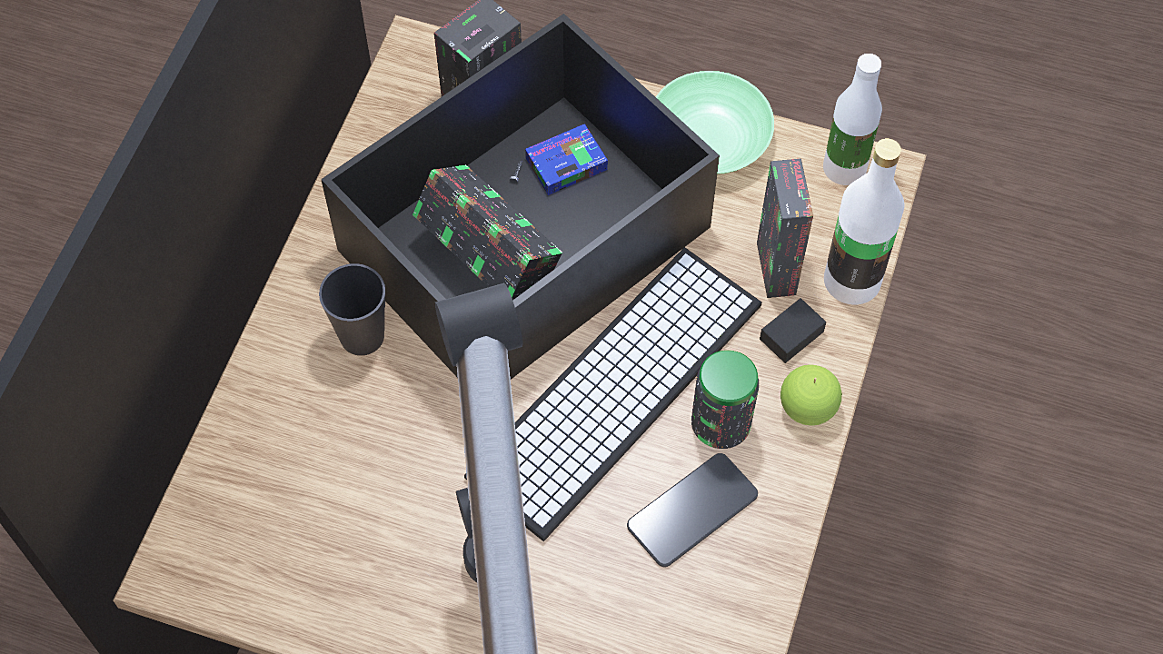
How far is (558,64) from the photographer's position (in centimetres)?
235.1

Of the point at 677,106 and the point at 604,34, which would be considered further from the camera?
the point at 604,34

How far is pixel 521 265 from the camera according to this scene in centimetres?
215.1

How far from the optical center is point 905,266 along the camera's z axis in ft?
10.466

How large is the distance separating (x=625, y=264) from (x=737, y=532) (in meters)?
0.370

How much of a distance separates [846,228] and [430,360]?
21.82 inches

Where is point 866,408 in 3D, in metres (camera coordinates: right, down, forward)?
(0.501, 0.143, 3.049)

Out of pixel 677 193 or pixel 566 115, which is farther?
pixel 566 115

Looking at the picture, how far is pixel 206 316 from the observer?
2277 mm

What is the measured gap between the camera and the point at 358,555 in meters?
2.100

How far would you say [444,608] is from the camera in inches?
81.41

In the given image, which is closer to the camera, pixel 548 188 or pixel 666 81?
pixel 548 188

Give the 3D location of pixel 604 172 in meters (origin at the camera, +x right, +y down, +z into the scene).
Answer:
(0.032, -0.212, 2.367)

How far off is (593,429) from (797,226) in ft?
1.168

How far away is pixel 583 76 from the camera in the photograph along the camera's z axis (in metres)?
2.334

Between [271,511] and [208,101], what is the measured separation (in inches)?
19.88

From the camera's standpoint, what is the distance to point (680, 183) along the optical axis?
2.158 metres
